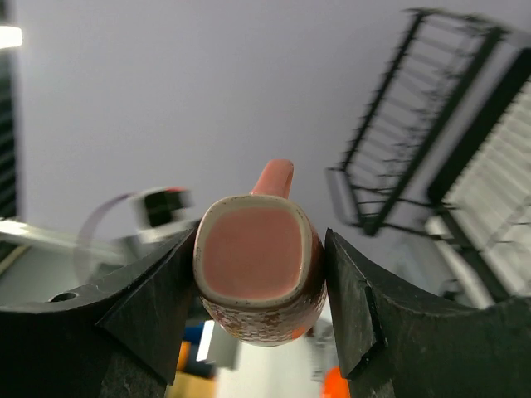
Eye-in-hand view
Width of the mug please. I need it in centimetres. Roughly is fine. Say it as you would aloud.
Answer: Five centimetres
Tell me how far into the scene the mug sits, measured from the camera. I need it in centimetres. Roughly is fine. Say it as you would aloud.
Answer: Twelve centimetres
